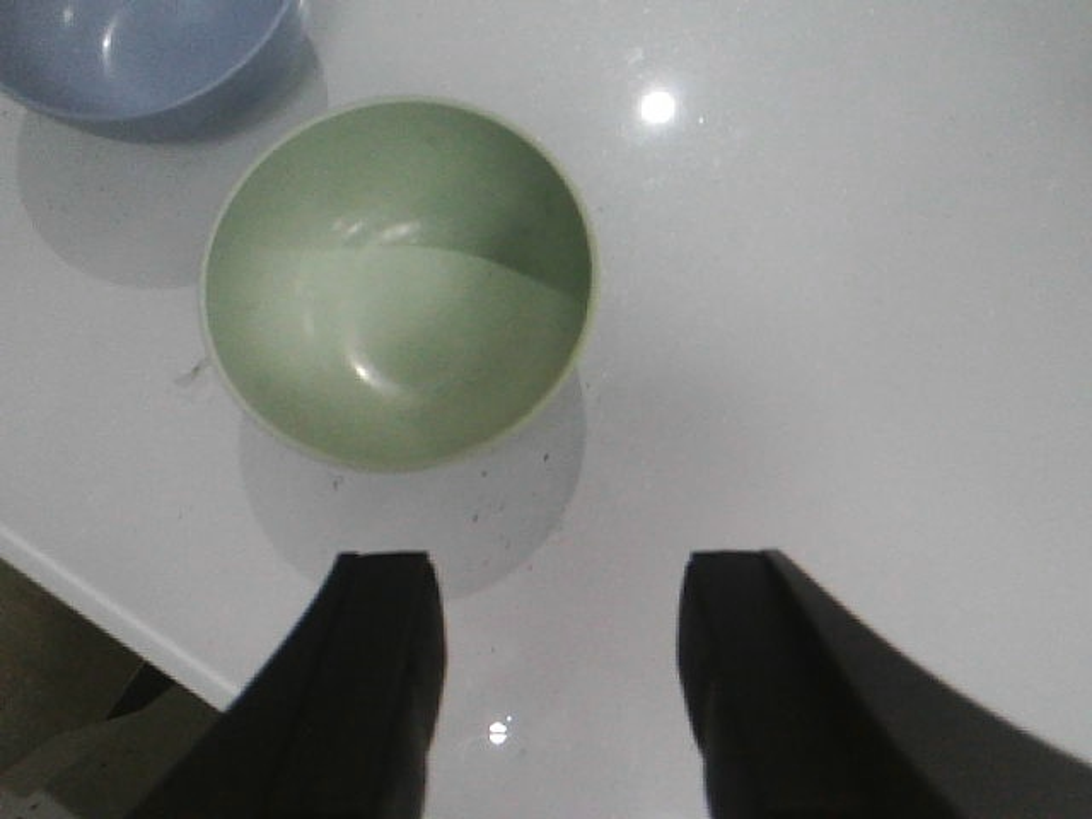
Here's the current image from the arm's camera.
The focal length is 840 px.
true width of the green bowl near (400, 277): 13 centimetres
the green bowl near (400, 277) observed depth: 33 centimetres
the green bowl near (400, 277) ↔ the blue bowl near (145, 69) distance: 16 centimetres
